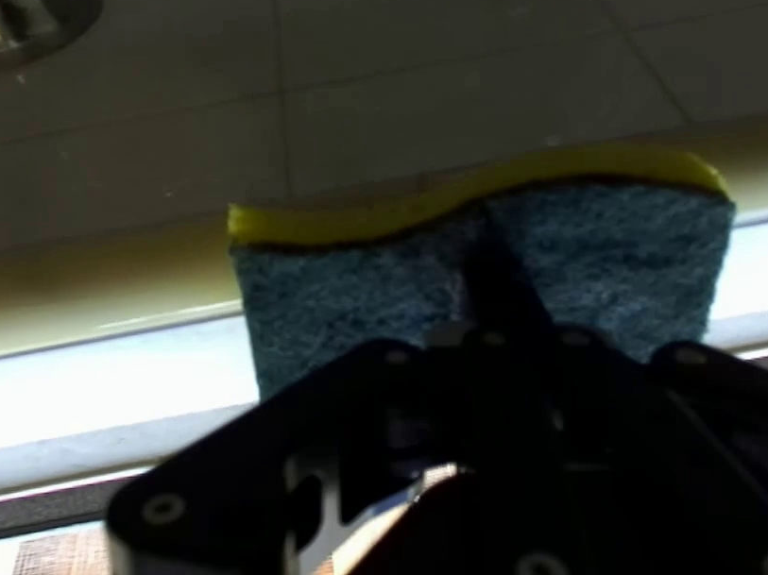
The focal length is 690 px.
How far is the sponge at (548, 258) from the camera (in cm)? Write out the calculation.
Actual size: about 11.3 cm
Endpoints: (240, 292), (730, 239)
Size in pixels = sqrt((730 - 240)^2 + (292 - 239)^2) = 493 px
Distance from the camera = focal length * actual size / size in pixels = 690 * 11.3 / 493 = 15.8 cm
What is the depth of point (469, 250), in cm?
15.9
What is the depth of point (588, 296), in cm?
16.9
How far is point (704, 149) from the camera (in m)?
0.178
